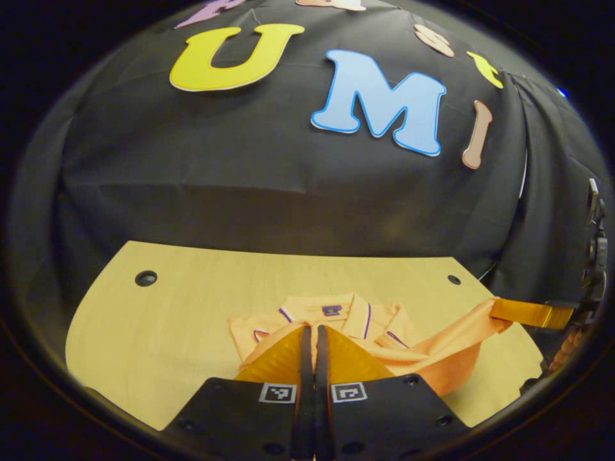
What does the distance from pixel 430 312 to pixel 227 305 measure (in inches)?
18.15

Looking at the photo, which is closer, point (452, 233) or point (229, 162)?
point (229, 162)

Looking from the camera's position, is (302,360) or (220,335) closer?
(302,360)

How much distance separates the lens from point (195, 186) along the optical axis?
44.1 cm

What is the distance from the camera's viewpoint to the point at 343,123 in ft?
1.374

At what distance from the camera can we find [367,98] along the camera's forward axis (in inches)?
15.40

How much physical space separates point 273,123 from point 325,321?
490mm

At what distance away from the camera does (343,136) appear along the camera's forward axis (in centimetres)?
43.9

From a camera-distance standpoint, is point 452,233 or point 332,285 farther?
point 452,233

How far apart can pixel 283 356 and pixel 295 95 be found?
0.519 m

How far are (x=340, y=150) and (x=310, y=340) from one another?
1.515ft

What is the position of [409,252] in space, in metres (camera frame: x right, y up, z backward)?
(0.356, -0.086, -0.653)

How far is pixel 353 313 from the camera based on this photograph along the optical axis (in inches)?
14.82

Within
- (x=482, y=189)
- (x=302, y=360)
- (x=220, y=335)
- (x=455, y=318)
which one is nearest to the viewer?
(x=302, y=360)

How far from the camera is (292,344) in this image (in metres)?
0.105

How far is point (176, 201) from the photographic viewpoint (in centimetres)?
44.8

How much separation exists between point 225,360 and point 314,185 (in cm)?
45.7

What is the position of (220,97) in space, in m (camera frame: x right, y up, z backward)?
(-0.205, 0.355, -0.352)

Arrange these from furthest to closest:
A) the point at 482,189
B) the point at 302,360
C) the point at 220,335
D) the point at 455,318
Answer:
the point at 482,189 → the point at 455,318 → the point at 220,335 → the point at 302,360

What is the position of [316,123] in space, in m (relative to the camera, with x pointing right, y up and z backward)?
(0.018, 0.282, -0.414)

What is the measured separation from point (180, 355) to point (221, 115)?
0.554 metres

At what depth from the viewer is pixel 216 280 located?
0.416m

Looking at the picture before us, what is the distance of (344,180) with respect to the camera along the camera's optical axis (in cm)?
48.9
